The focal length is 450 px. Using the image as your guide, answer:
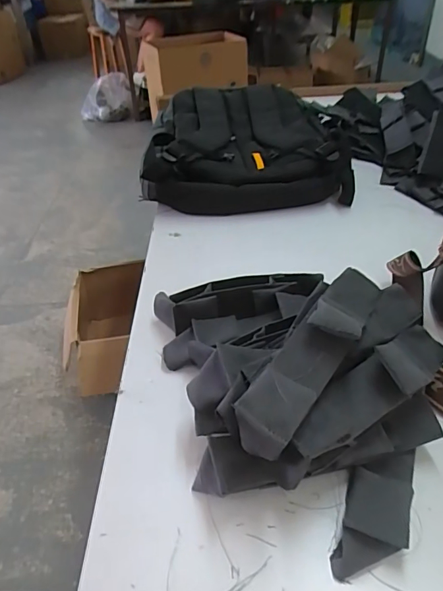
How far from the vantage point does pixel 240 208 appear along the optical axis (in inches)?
30.02

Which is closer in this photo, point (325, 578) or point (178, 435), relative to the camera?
point (325, 578)

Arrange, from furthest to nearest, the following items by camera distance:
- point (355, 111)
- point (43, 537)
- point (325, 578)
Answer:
1. point (43, 537)
2. point (355, 111)
3. point (325, 578)

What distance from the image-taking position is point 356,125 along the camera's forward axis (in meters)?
0.95

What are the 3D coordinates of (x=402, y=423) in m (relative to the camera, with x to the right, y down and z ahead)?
(0.155, 0.109, 0.380)

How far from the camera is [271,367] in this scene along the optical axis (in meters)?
0.37

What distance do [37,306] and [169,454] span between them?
1.78 metres

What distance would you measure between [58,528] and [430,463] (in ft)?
3.43

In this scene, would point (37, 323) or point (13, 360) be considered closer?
point (13, 360)

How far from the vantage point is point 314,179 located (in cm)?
74.4

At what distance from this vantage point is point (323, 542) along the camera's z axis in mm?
334

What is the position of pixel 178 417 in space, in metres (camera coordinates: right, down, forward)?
(-0.041, 0.116, 0.426)

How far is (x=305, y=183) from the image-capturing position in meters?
0.74

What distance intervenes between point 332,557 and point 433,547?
0.249ft

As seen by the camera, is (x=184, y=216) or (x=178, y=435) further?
(x=184, y=216)

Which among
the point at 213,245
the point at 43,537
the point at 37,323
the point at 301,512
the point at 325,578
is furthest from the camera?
the point at 37,323

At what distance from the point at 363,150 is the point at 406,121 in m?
0.10

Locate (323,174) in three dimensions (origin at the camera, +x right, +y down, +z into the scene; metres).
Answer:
(0.170, -0.202, 0.745)

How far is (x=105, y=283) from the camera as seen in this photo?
1.69 m

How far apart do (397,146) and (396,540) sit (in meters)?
0.74

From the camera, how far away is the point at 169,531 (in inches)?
13.63

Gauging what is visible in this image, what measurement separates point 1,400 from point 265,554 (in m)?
1.43

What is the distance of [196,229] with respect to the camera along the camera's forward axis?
73.3 cm
